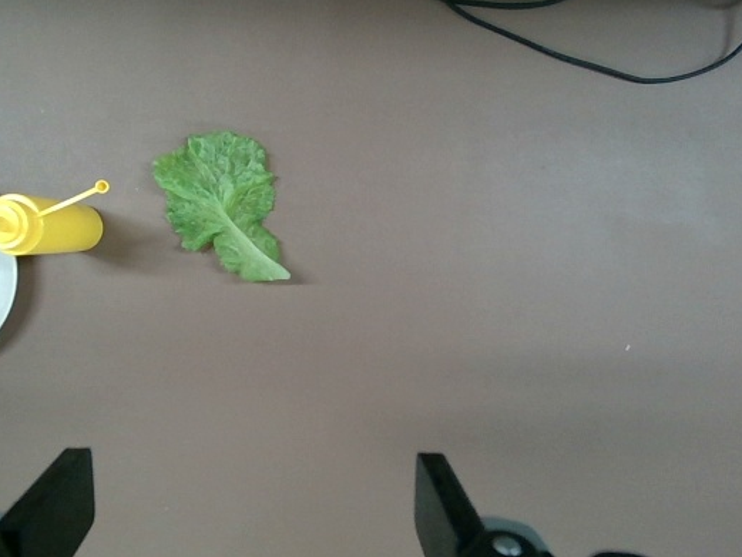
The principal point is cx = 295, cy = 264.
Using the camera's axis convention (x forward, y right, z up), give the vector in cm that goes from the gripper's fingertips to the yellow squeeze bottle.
(25.0, -19.4, 8.9)

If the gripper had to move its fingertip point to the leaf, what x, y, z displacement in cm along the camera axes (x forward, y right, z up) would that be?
(38.1, -6.9, 14.3)

